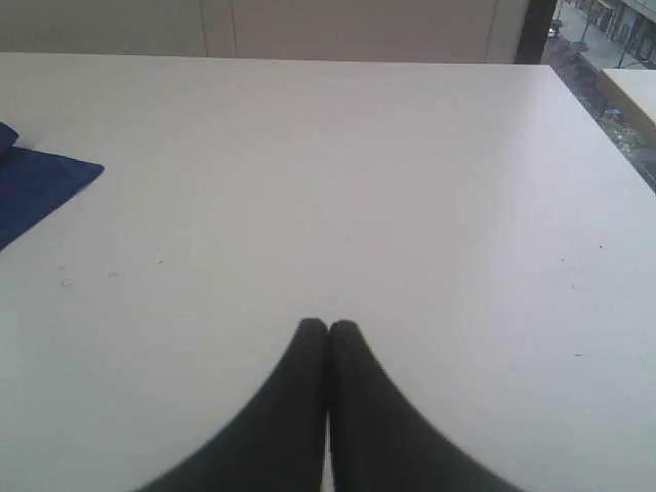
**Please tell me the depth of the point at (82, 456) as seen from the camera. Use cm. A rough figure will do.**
25

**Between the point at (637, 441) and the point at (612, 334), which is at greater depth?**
point at (612, 334)

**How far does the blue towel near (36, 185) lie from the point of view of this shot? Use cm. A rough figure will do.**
44

